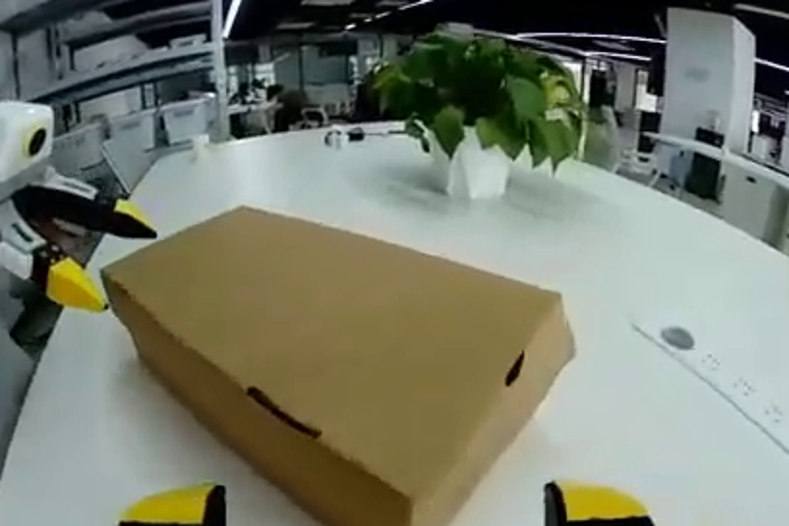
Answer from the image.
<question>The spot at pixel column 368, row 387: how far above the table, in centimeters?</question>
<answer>Its height is 9.3 centimeters.</answer>
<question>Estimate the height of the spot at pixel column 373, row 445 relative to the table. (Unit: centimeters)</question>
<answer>Its height is 9.2 centimeters.</answer>
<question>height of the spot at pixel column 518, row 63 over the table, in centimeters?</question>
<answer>Its height is 23.7 centimeters.</answer>
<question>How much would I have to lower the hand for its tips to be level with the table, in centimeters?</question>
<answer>The tips are 8.7 centimeters up.</answer>
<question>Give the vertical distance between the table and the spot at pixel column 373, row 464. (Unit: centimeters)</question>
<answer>It's 9.2 centimeters up.</answer>
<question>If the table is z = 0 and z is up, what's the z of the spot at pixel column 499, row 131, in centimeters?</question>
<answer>Its height is 12.9 centimeters.</answer>
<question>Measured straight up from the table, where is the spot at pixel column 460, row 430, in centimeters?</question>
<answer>Its height is 9.2 centimeters.</answer>
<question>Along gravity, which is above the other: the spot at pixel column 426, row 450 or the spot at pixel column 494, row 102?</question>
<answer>The spot at pixel column 494, row 102 is higher.</answer>
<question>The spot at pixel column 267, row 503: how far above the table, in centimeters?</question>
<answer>It's 0.0 centimeters up.</answer>
